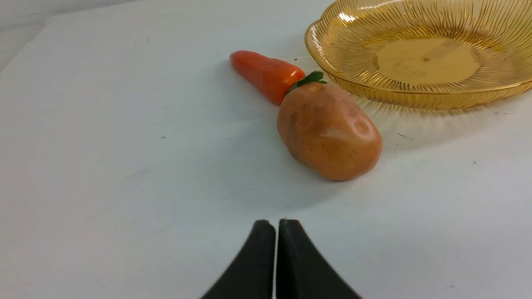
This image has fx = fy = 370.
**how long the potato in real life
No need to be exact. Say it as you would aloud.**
eight centimetres

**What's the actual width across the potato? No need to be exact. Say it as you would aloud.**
six centimetres

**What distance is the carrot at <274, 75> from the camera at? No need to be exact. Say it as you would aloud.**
thirty-five centimetres

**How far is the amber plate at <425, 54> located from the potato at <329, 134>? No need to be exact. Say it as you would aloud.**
twenty-two centimetres

